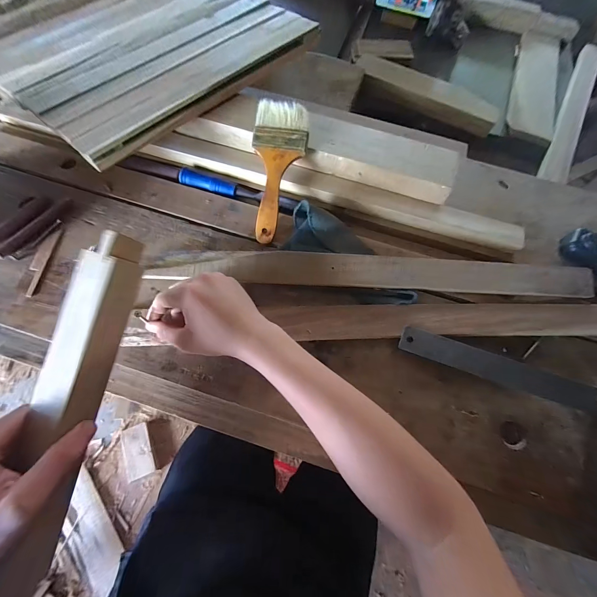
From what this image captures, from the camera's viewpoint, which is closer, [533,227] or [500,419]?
[500,419]

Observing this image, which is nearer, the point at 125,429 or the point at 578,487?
the point at 578,487

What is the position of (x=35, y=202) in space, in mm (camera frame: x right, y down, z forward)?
(-348, -127, 375)

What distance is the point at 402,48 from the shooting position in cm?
67.6

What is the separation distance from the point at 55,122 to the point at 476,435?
0.619 m

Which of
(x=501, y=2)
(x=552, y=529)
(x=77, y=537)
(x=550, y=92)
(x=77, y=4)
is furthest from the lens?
(x=77, y=537)

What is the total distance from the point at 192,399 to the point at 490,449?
1.079 ft

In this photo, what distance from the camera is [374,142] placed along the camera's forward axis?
0.400m

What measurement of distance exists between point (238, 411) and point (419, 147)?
0.422 meters

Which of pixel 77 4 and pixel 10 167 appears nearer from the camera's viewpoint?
pixel 10 167

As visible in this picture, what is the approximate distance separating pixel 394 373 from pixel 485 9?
40.05 inches

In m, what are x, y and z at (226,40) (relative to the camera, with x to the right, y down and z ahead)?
(-0.108, -0.388, 0.426)

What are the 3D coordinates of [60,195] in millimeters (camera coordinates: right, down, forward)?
(-334, -145, 398)

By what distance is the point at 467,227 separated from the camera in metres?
0.402

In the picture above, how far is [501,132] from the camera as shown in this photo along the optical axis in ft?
2.030

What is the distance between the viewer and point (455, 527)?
0.219 meters

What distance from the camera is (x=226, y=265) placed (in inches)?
13.47

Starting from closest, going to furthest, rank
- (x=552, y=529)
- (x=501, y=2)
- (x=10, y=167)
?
(x=552, y=529) < (x=10, y=167) < (x=501, y=2)

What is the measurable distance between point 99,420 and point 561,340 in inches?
52.72

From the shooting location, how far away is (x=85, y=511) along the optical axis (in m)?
0.944

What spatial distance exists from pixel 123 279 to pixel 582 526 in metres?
0.484

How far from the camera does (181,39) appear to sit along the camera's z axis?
0.436 meters

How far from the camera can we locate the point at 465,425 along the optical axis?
12.24 inches
